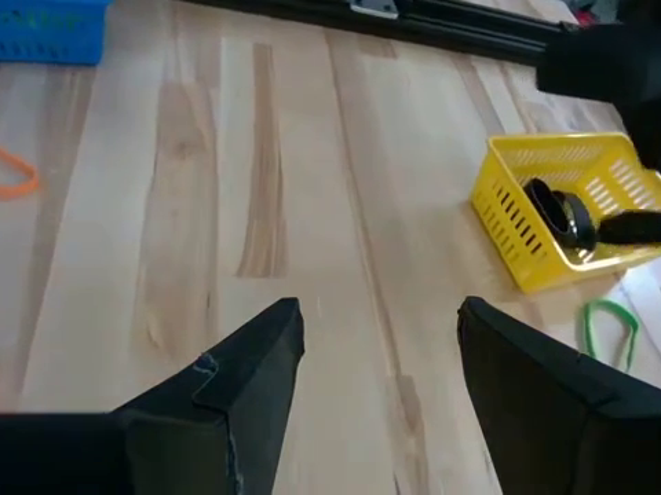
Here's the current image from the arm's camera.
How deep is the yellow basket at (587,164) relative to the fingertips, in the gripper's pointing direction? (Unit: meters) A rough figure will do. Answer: 0.29 meters
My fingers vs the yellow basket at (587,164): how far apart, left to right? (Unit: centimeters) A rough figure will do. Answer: Right 20 centimeters
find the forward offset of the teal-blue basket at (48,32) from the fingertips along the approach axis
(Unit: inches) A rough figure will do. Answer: 9 inches
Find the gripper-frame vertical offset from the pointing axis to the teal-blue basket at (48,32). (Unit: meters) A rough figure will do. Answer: Up 0.08 meters
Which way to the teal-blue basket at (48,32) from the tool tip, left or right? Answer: Left
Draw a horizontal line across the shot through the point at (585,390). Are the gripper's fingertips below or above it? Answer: Above
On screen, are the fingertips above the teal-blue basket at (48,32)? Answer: No
